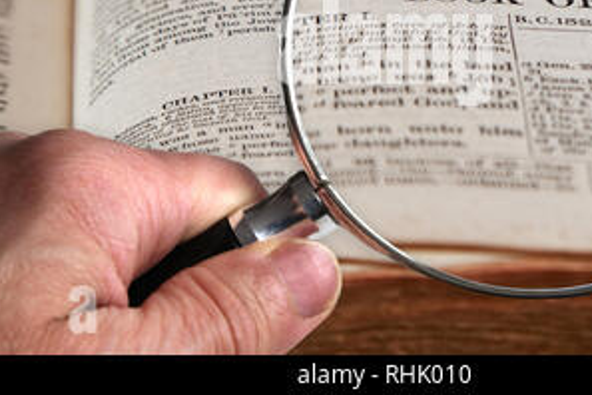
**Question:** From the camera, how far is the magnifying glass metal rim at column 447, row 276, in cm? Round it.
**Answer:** 25 cm.

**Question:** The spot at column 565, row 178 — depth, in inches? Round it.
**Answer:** 10 in.

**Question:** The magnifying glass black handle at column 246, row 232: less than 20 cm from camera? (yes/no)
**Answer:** No.

